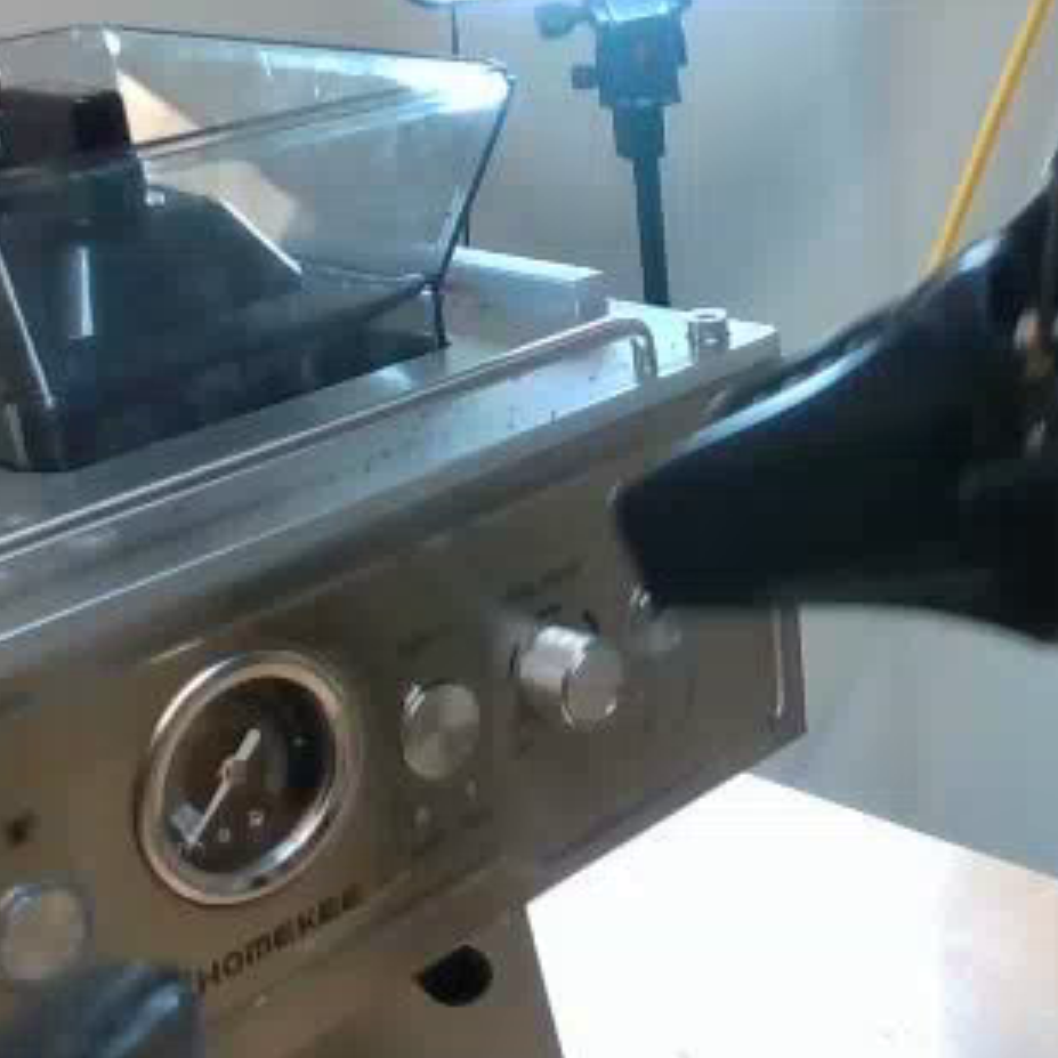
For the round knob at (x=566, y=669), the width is 2.2 centimetres.
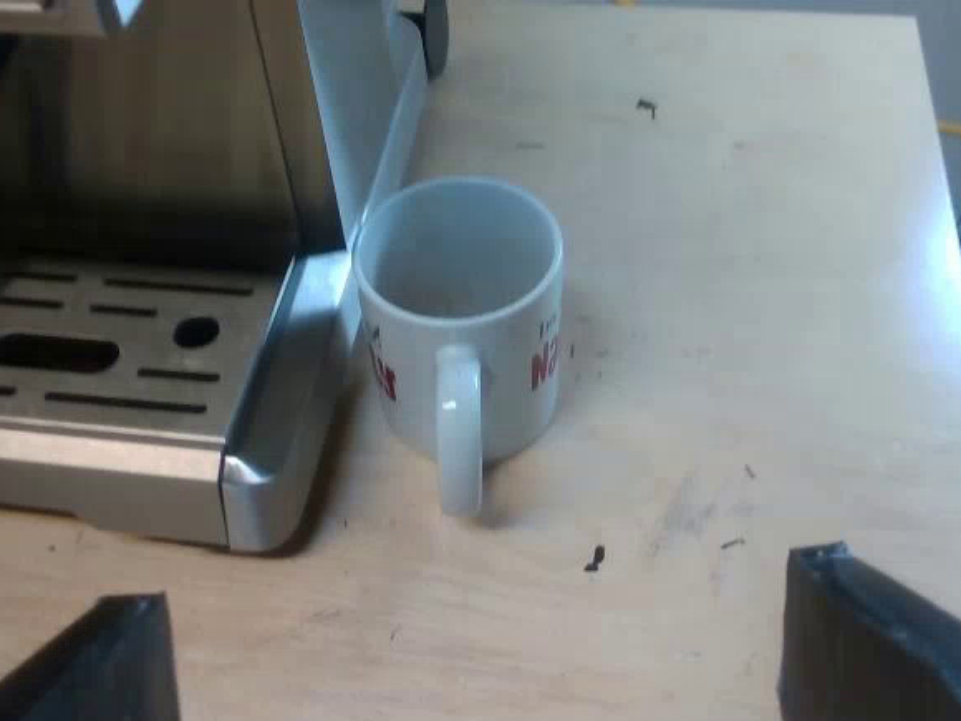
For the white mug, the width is 7.7 centimetres.
